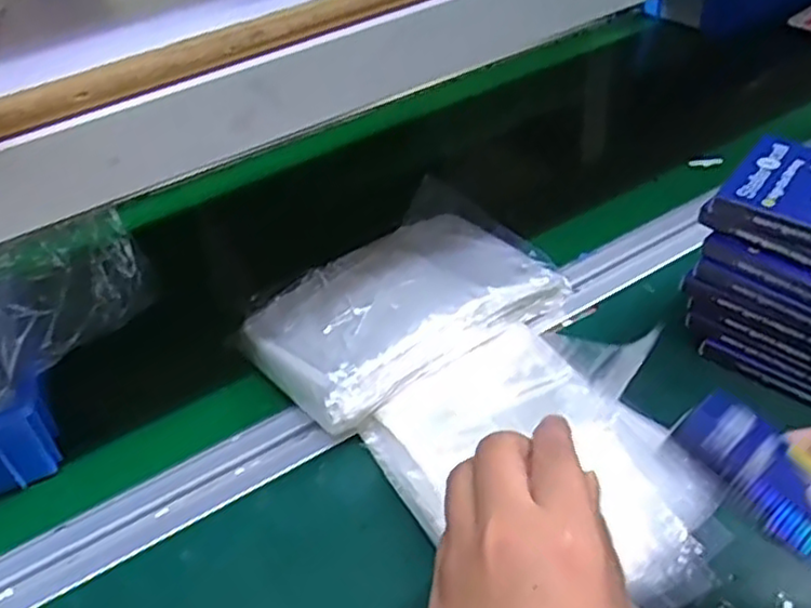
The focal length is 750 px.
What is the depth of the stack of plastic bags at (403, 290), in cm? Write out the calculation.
Edges: (294, 402), (511, 231)
True size: about 18.3 cm
Size in pixels = sqrt((511 - 294)^2 + (402 - 231)^2) = 276 px
Depth = focal length * true size / size in pixels = 750 * 18.3 / 276 = 49.7 cm
